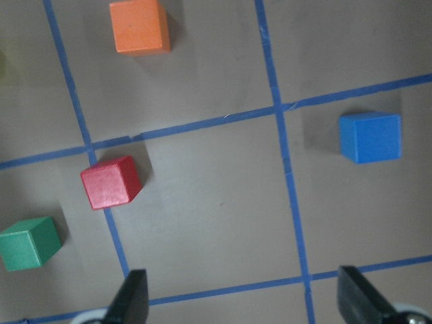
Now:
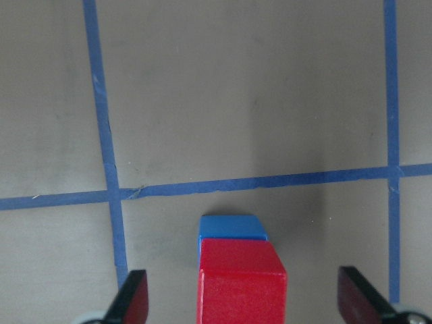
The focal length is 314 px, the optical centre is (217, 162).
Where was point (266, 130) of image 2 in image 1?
[383, 49]
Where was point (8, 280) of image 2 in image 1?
[210, 175]
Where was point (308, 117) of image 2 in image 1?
[412, 35]
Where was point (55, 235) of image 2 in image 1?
[240, 141]
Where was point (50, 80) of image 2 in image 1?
[232, 34]
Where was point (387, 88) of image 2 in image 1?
out of view
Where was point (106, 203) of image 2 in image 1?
[274, 115]
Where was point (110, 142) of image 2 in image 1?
[274, 71]
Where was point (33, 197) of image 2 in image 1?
[225, 116]
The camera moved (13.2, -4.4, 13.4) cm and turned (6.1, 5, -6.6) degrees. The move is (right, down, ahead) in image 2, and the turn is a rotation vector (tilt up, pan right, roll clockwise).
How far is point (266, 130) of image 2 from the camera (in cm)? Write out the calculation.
Same point in image 1: (383, 49)
Lens distortion: small
Without the rotation = (383, 49) rotated by (-6.1, -5, 6.6) degrees = (354, 106)
Disparity in x = 354 - 266 = 88 px
Pixels from centre = 354 - 217 = 137 px
Depth = (focal length × move right - pixels from centre × move ahead) / disparity = (314 × 13.2 - 137 × 13.4) / 88 = (4144.8 - 1835.8) / 88 = 2309 / 88 = 26.2 cm
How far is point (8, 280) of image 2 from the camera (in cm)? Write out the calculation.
Same point in image 1: (210, 175)
Lens distortion: small
Without the rotation = (210, 175) rotated by (-6.1, -5, 6.6) degrees = (179, 206)
Disparity in x = 179 - 8 = 171 px
Pixels from centre = 179 - 217 = -38 px
Depth = (focal length × move right - pixels from centre × move ahead) / disparity = (314 × 13.2 - (-38) × 13.4) / 171 = (4144.8 - (-509.2)) / 171 = 4654 / 171 = 27.2 cm
